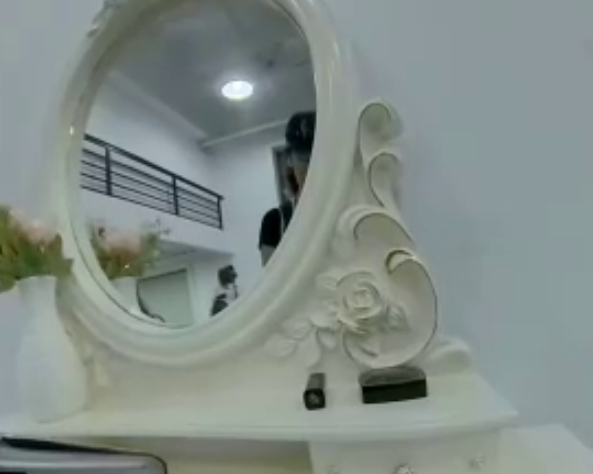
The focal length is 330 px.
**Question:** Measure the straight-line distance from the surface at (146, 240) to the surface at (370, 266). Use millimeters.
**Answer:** 463mm

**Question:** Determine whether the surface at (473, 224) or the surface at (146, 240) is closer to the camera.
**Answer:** The surface at (473, 224)

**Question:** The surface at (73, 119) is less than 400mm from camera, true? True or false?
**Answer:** False

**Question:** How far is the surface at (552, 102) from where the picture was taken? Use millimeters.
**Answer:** 395mm

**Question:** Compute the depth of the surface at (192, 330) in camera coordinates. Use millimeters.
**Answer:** 412mm

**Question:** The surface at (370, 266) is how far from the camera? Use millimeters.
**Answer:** 369mm

